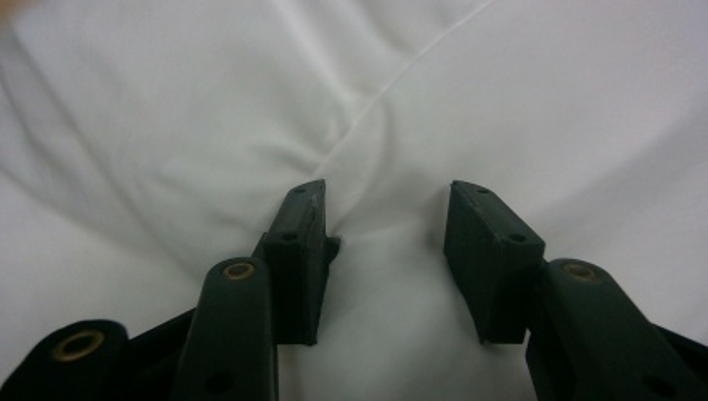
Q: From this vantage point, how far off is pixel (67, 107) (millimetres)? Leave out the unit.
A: 171
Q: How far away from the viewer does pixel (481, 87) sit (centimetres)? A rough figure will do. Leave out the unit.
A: 16
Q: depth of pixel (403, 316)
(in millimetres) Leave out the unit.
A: 100
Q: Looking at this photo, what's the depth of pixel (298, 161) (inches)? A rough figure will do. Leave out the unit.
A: 6
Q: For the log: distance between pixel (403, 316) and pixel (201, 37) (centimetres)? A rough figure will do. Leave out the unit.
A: 18
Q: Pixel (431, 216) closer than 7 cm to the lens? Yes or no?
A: No.
